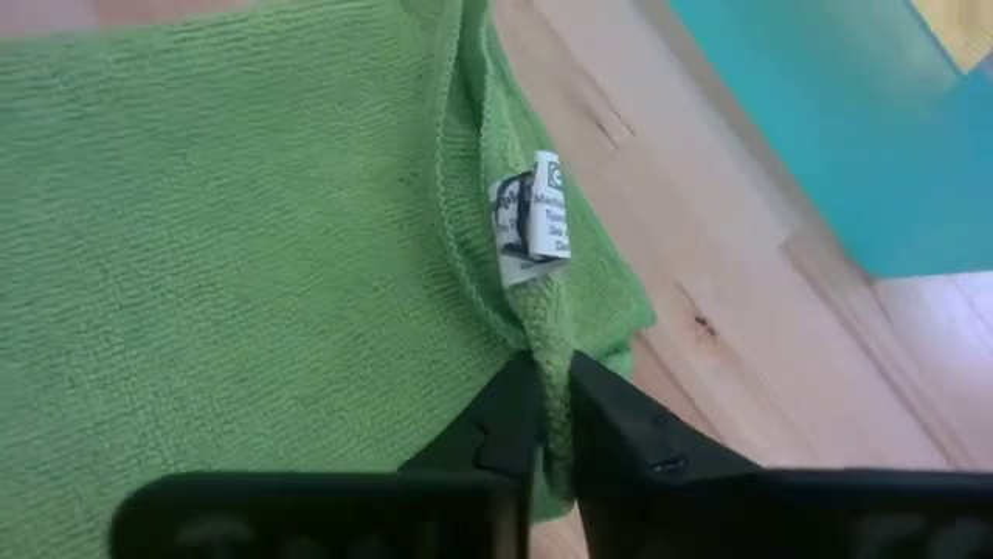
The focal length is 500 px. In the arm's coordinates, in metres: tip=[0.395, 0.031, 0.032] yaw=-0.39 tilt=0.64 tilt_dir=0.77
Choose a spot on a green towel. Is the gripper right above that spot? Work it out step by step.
Green towel: pixel (264, 319)
Going straight down, the gripper lands at: (488, 375)
Gap right in the picture: about -0.064 m
Gap up in the picture: about 0.013 m
Picture right, in the arm's axes = (cos(yaw), sin(yaw)) = (cos(-0.39), sin(-0.39)) = (0.925, -0.380)
Picture up, in the arm's axes = (-sin(yaw), cos(yaw)) = (0.380, 0.925)
Move = gap right * picture right + gap up * picture up = -0.064 * (0.925, -0.380) + 0.013 * (0.380, 0.925) = (-0.054, 0.036) m
Goal = tip + move = (0.395, 0.031) + (-0.054, 0.036) = (0.341, 0.067) m
Length of the move = sqrt((-0.054)^2 + 0.036^2) = 0.065 m
Lined up (within 0.02 m)? 0.065 >= 0.02, so no
